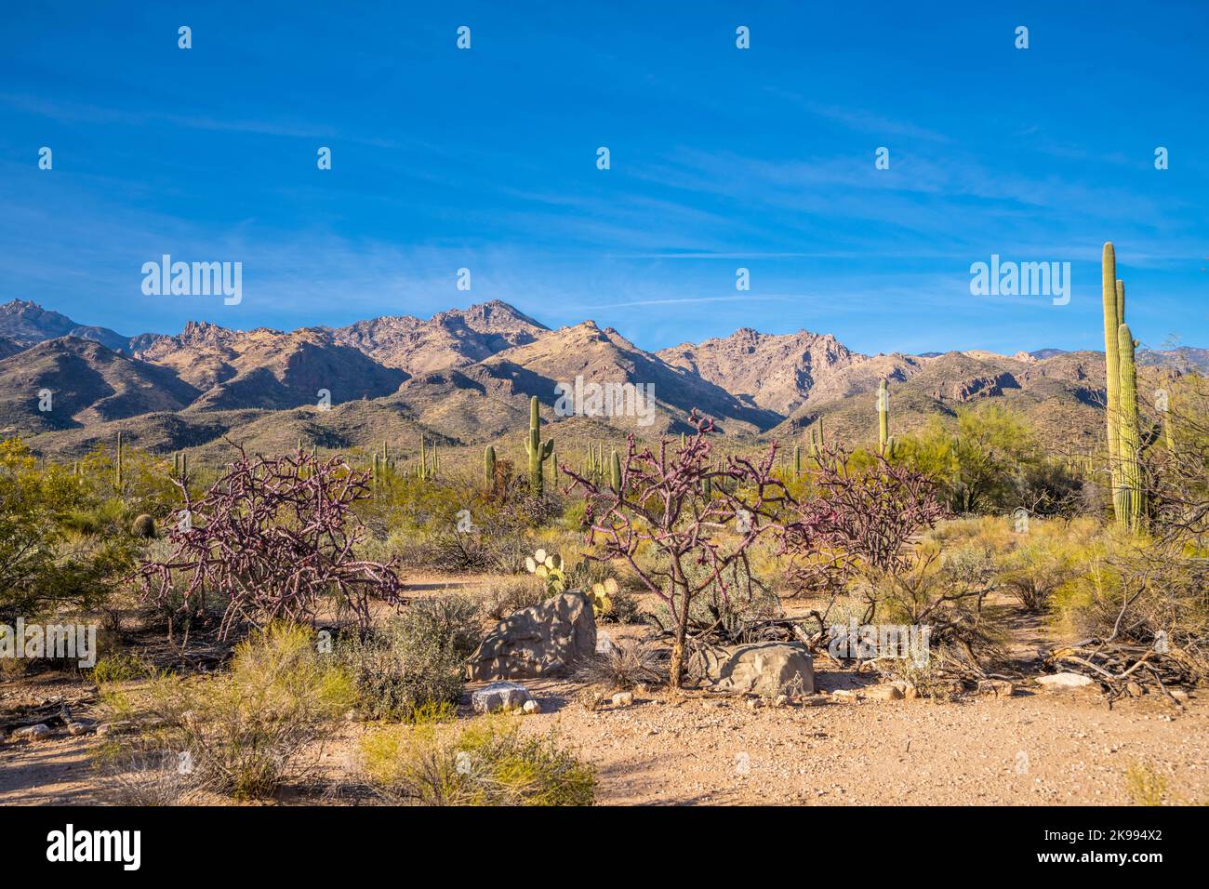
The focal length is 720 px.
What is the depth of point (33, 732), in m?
6.123
